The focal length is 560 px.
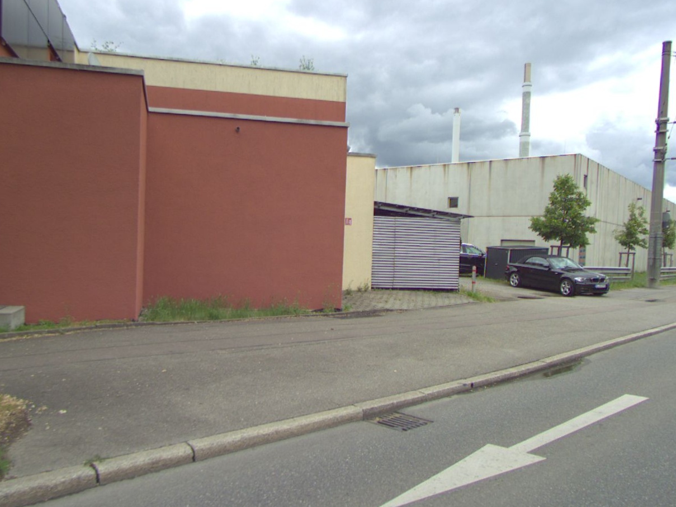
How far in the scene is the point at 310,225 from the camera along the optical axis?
12.1 meters

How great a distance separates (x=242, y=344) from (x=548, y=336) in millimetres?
5951

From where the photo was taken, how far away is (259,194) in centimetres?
1174

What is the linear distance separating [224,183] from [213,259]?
1.57 metres

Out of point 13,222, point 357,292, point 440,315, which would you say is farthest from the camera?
point 357,292

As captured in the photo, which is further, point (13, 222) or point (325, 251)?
point (325, 251)

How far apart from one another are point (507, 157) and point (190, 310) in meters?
32.3

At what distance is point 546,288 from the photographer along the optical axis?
74.4 ft

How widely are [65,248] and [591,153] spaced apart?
35.2 metres

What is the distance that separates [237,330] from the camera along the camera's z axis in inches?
342

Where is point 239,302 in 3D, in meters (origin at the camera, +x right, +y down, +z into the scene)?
(-2.11, 0.99, 11.59)

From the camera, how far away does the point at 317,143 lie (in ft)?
39.7

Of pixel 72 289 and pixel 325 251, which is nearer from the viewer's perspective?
pixel 72 289

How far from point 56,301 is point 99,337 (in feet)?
5.41

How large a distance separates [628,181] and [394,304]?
1526 inches

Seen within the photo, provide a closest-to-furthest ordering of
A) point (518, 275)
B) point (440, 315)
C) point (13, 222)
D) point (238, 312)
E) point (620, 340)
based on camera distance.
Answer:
point (13, 222), point (238, 312), point (620, 340), point (440, 315), point (518, 275)

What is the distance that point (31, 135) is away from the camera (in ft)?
26.8

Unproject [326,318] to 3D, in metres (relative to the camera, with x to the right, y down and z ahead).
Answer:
(-0.24, 1.22, 10.91)

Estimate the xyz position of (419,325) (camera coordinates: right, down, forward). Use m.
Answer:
(1.50, 1.30, 10.65)

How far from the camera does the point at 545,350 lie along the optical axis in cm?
924

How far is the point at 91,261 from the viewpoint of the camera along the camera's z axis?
333 inches

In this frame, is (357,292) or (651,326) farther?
(357,292)

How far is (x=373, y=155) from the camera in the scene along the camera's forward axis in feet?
53.2
